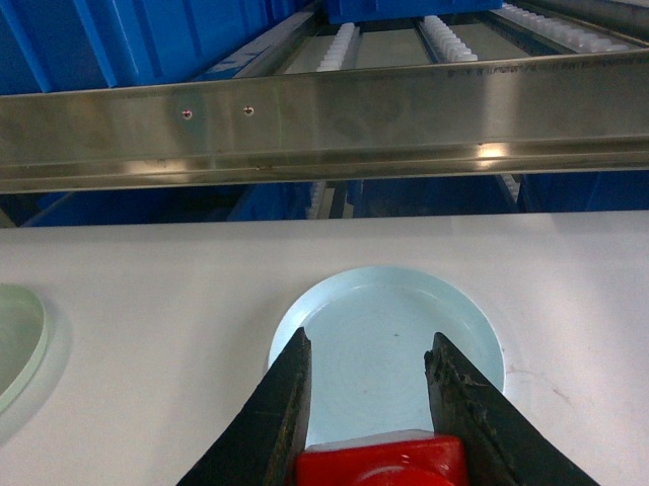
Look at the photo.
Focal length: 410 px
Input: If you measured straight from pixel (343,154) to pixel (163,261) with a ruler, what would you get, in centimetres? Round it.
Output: Approximately 24 centimetres.
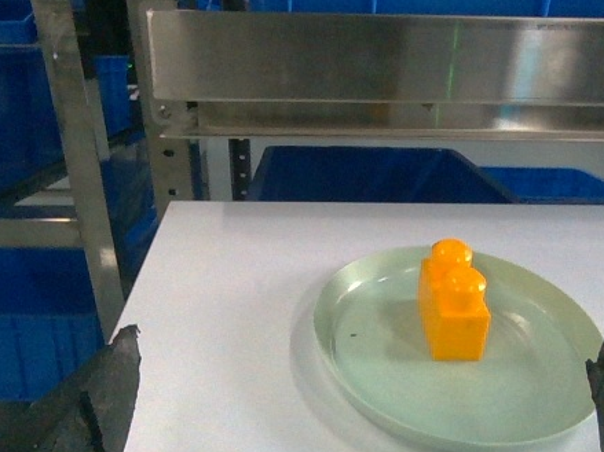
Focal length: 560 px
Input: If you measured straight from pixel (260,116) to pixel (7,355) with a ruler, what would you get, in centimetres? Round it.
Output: Approximately 67 centimetres.
